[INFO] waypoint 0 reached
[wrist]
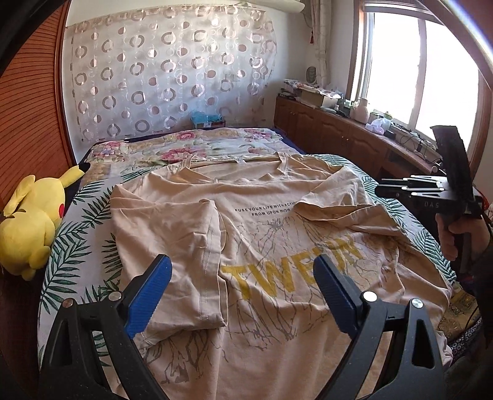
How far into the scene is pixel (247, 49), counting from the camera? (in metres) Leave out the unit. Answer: 1.477
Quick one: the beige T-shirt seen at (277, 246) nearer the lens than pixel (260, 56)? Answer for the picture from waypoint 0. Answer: yes
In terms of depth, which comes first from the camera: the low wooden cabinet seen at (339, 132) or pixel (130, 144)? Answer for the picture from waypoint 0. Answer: pixel (130, 144)
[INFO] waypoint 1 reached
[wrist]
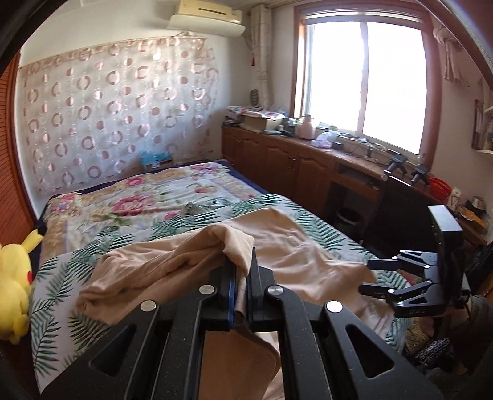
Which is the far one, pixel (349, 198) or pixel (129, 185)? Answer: pixel (349, 198)
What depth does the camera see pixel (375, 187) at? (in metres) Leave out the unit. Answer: 1.018
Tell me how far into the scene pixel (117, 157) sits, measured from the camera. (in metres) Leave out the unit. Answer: 1.572
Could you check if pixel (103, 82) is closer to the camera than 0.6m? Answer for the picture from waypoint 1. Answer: no
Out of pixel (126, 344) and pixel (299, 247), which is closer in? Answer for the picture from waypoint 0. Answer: pixel (126, 344)
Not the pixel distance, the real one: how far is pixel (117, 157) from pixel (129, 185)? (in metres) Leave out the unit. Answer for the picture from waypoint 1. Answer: 0.750
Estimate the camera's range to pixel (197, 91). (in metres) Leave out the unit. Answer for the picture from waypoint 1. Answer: 1.740
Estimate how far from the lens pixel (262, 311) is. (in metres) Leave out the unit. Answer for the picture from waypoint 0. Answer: 0.155
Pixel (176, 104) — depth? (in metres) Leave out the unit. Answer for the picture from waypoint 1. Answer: 1.699
